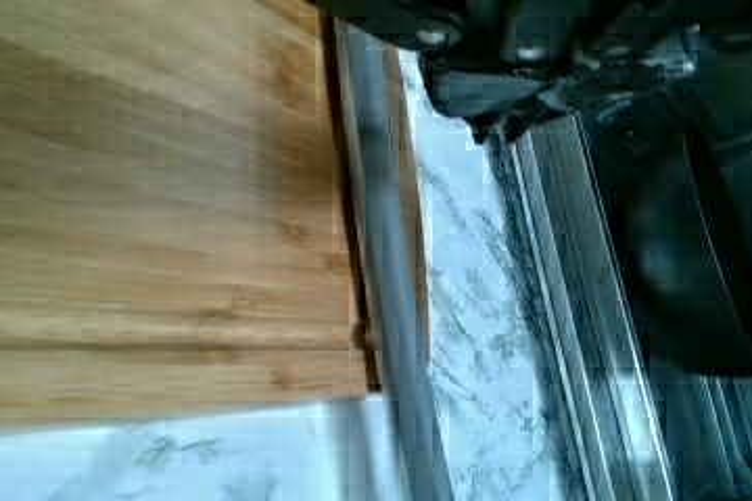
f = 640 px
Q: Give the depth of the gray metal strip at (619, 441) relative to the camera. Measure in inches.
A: 13.5 in
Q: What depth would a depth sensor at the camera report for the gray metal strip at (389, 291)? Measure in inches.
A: 8.4 in
